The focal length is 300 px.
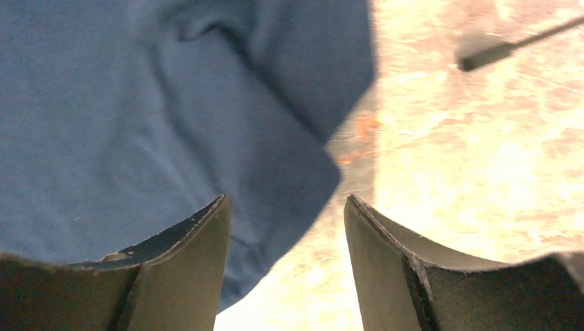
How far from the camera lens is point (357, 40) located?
16.1 cm

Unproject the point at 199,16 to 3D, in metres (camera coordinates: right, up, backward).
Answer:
(-0.050, 0.082, -0.162)

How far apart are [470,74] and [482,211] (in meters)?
0.08

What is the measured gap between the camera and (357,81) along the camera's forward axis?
6.51 inches

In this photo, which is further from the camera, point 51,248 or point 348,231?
point 51,248

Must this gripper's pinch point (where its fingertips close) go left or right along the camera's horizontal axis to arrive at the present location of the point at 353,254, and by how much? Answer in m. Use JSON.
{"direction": "right", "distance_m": 0.028}

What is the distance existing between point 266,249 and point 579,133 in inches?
7.53

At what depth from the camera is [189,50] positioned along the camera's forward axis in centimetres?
16.6

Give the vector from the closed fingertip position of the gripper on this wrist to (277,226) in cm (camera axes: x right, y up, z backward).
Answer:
(-0.6, -2.0, -3.5)

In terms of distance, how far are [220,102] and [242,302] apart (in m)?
0.13

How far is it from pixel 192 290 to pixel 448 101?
15.8 cm

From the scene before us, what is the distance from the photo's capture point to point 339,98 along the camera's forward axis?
6.60 inches

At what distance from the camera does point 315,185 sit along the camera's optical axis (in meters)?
0.18

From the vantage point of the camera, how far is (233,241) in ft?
0.62

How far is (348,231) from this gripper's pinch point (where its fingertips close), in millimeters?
34

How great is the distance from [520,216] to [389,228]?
13.1 centimetres

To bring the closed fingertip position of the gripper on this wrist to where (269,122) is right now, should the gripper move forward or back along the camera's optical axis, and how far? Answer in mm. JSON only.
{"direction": "forward", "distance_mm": 23}

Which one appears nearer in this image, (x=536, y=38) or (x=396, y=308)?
(x=396, y=308)

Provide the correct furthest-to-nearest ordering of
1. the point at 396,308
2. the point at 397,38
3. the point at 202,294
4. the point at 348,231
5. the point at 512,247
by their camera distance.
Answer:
the point at 512,247
the point at 397,38
the point at 348,231
the point at 202,294
the point at 396,308

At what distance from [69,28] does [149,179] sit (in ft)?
0.31

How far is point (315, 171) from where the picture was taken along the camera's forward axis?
0.579ft

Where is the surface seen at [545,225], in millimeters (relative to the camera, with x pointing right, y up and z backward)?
(153, -36, -177)

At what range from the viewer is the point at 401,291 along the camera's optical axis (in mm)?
74

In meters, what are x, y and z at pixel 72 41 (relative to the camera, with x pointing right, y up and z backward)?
(-0.124, 0.071, -0.168)

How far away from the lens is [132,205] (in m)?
0.19

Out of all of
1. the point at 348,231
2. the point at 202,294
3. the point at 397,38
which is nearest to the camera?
the point at 202,294
